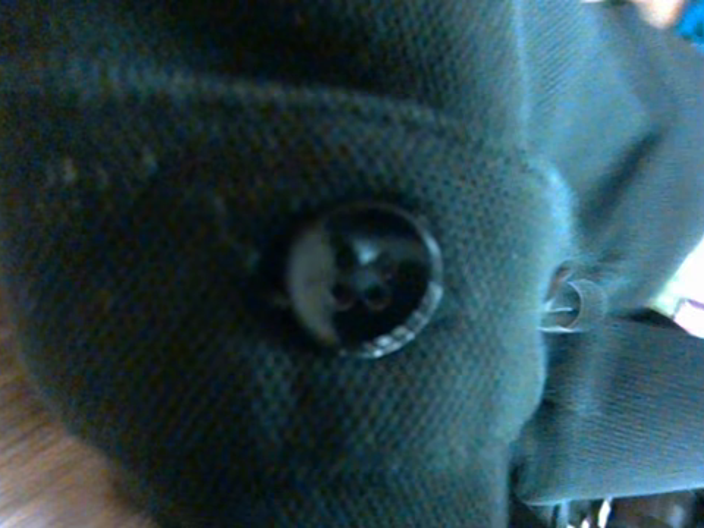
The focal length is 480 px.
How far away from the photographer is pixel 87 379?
6.4cm

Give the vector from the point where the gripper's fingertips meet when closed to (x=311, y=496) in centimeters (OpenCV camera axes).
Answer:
(-0.8, -0.3, -3.2)

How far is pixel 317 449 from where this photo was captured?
6.2 cm

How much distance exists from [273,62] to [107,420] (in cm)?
5.2

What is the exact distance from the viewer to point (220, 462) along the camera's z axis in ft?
0.202

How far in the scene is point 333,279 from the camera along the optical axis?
0.060 meters

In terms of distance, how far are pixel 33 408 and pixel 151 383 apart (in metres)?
0.031

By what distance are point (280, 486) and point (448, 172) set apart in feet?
0.152

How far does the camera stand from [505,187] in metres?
0.066

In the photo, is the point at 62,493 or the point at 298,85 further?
the point at 62,493

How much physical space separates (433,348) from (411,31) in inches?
1.62

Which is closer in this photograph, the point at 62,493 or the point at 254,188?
the point at 254,188

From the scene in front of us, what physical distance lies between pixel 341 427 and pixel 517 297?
0.102ft

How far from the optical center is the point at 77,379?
6.4cm

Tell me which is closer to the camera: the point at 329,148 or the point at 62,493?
the point at 329,148

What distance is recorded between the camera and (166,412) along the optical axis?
6.2cm

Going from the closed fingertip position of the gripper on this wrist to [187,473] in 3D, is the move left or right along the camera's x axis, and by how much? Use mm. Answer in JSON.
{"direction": "left", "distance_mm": 24}

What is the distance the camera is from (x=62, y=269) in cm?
6.2

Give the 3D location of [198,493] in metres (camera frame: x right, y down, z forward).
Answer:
(-0.020, 0.030, 0.062)

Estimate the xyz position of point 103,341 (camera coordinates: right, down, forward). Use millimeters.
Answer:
(-32, 10, 62)

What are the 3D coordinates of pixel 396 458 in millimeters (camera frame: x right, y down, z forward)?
(6, 26, 64)

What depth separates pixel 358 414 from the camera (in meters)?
0.062

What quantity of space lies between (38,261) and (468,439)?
2.46 inches

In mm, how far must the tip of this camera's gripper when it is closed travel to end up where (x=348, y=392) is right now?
37
